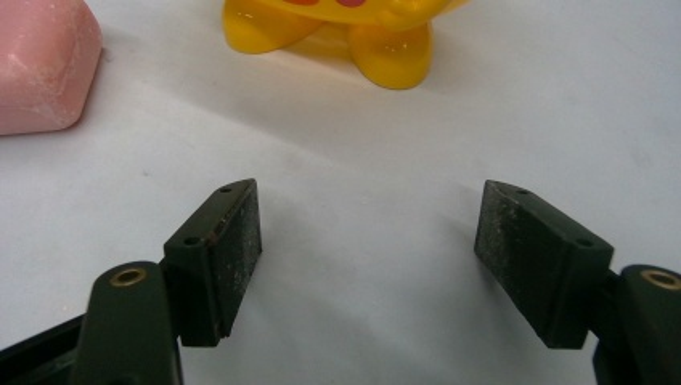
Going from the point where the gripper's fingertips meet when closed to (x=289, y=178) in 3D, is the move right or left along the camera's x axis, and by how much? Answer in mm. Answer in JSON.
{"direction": "left", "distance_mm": 25}

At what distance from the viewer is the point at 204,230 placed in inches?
2.63

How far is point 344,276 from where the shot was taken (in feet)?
0.330

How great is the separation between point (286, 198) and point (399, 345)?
0.055m

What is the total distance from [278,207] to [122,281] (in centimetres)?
5.5

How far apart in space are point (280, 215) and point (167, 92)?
0.071m

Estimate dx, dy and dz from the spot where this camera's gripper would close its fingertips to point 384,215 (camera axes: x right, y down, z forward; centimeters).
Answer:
(0.5, 0.1, -0.2)

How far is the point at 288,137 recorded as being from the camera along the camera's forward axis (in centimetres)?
12.4

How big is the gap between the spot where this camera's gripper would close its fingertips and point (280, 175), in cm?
3.1

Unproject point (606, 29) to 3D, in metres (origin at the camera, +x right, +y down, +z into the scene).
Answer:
(0.120, -0.073, 0.156)

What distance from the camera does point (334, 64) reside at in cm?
14.2

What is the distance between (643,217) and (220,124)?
145 millimetres

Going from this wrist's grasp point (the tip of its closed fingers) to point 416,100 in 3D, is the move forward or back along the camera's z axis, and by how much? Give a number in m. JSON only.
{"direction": "forward", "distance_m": 0.021}

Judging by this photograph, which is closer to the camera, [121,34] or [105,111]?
[105,111]

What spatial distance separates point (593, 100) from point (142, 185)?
0.553 ft

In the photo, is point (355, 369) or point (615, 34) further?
point (615, 34)

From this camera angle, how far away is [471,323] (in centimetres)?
9.5

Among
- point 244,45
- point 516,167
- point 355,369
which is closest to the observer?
point 355,369

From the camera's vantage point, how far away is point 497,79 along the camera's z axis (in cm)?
14.0

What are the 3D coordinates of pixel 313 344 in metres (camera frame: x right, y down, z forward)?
(-0.007, 0.040, 0.092)

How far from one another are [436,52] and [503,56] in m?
0.028

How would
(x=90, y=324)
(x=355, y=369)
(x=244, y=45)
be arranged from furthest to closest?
(x=244, y=45) → (x=355, y=369) → (x=90, y=324)

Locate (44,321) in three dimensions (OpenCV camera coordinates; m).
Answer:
(-0.080, 0.035, 0.094)

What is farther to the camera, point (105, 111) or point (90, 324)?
point (105, 111)

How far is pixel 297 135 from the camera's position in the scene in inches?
4.92

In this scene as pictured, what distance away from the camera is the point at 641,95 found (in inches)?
5.37

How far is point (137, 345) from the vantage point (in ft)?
0.155
